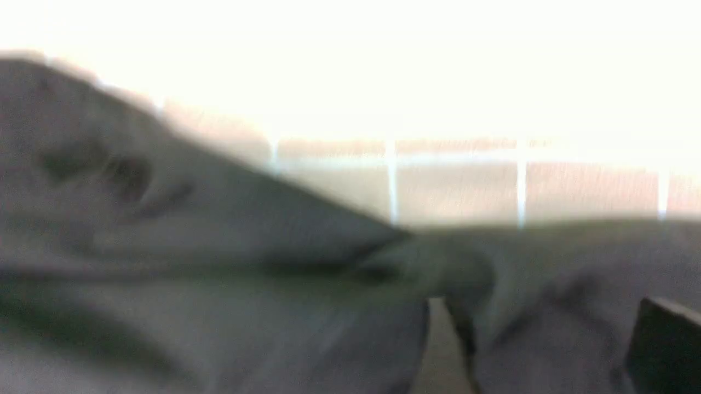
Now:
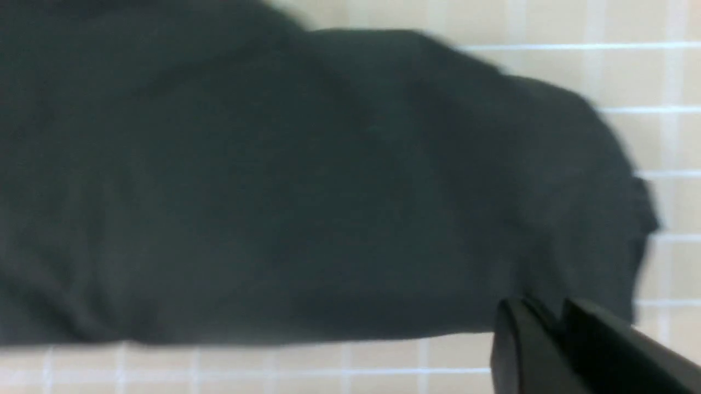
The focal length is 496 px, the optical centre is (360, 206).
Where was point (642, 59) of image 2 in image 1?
out of view
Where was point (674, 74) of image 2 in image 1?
out of view
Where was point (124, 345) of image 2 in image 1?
out of view
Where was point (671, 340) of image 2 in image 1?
out of view
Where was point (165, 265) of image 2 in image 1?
out of view
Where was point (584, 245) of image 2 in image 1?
out of view
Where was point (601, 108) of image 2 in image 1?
out of view
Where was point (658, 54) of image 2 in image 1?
out of view
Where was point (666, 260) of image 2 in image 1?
out of view
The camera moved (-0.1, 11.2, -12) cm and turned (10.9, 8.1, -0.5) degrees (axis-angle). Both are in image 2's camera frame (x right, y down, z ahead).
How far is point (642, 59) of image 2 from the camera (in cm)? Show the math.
Match in image 1: out of view, so can't triangulate
Estimated depth ≈ 29.7 cm
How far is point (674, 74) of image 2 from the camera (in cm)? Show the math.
Match in image 1: out of view, so can't triangulate
Estimated depth ≈ 29.6 cm
